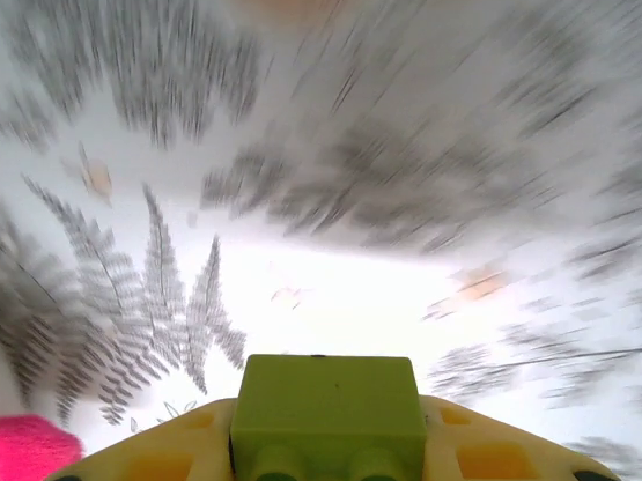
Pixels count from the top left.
> Say the depth of the point at (629, 402).
15 cm.
> Is the point at (139, 275) nearer to the point the photo was taken from than the point at (476, 31)?
No.
> What's the z-distance of the point at (94, 205) from the camera?
15 cm.
> Taking depth into account, what's the distance between the point at (149, 332) and the point at (94, 205)?
5 cm.
> ok so the point at (149, 332) and the point at (243, 133), which one is further away from the camera in this shot
The point at (149, 332).
> From the camera, how far is the point at (107, 73)?
14 cm.
> Find the distance between the point at (107, 73) and the point at (243, 133).
5 cm.
